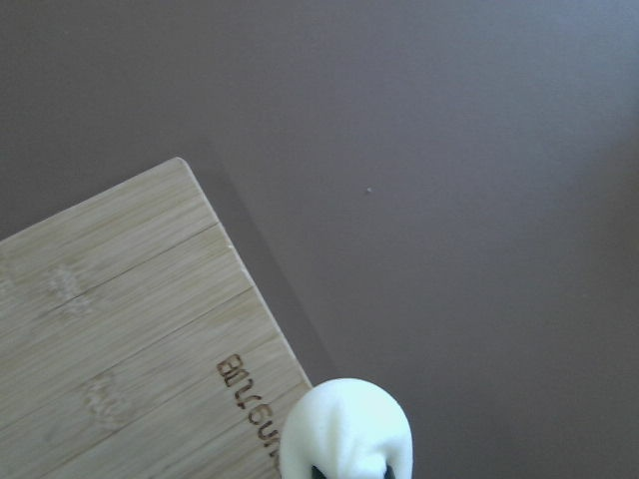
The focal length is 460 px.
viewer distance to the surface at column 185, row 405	0.181 meters
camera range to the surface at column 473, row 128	0.244 meters
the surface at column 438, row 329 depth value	0.225 meters
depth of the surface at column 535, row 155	0.249 meters
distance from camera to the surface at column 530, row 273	0.238 meters
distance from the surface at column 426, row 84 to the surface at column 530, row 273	0.112 meters
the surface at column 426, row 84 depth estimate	0.242 meters
